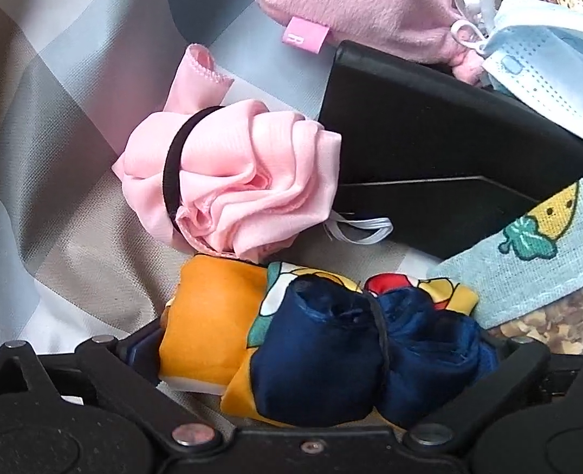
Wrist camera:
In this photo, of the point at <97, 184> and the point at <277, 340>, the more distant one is the point at <97, 184>.
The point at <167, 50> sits 0.158 m from the camera.
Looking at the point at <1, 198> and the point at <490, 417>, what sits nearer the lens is the point at <490, 417>.
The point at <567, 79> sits 0.099 m from the camera.
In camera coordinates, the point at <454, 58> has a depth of 0.145 m.
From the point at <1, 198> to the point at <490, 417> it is 0.183 m.
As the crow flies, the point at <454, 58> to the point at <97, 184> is 0.154 m.
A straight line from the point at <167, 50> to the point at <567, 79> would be 0.157 m long.
